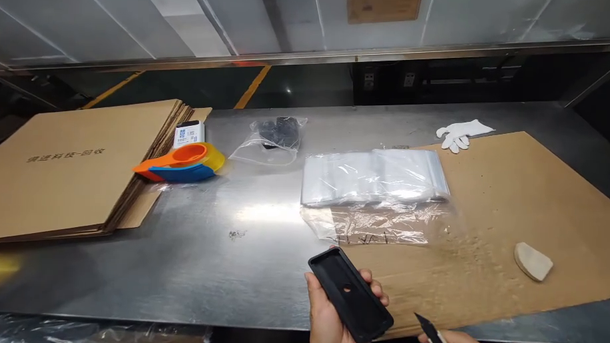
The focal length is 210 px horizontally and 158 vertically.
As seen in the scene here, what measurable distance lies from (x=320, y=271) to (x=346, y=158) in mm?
310

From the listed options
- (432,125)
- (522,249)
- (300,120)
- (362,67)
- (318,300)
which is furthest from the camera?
(362,67)

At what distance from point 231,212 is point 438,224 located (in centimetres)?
42.9

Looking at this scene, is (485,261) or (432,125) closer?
(485,261)

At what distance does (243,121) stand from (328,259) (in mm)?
610

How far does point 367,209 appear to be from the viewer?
1.329 feet

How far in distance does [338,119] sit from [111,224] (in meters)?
0.61

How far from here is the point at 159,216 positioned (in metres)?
0.53

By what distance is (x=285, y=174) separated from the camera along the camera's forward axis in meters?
0.53

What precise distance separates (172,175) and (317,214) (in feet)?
1.21

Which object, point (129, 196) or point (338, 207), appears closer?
point (338, 207)

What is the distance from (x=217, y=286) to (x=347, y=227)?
260mm

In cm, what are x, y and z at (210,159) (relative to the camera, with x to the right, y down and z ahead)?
(-22.3, -3.6, 57.7)

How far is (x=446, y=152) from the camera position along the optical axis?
461 mm

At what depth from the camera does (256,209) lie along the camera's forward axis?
480mm

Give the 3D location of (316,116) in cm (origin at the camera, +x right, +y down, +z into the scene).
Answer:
(4.2, -21.6, 64.8)

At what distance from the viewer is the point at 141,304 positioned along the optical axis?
0.41 metres

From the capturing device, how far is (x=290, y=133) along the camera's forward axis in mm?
554

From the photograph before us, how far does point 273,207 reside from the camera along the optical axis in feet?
1.56

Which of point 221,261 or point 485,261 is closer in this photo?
point 485,261

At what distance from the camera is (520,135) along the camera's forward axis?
446 mm

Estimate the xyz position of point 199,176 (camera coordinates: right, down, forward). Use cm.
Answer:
(-24.3, 1.9, 56.6)

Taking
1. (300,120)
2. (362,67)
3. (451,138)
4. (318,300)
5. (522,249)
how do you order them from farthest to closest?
(362,67), (300,120), (451,138), (522,249), (318,300)
